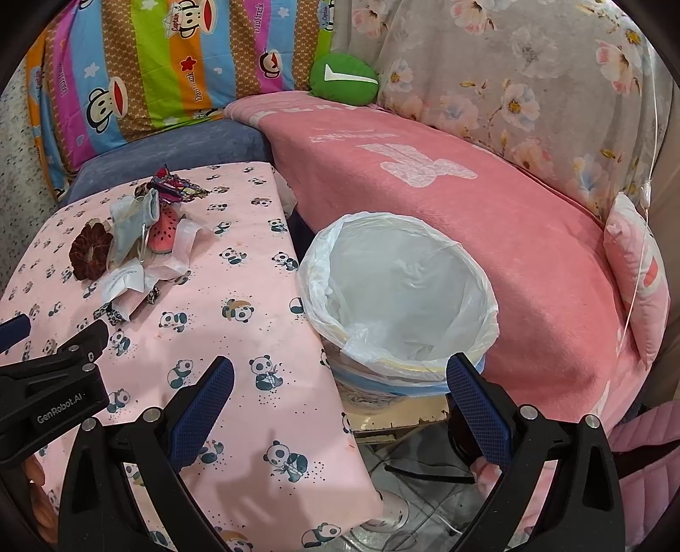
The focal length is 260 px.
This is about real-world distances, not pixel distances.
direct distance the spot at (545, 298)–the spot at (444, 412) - 29.4 cm.
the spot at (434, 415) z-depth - 44.9 cm.
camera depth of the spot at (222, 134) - 73.8 cm.
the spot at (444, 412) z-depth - 45.3 cm.
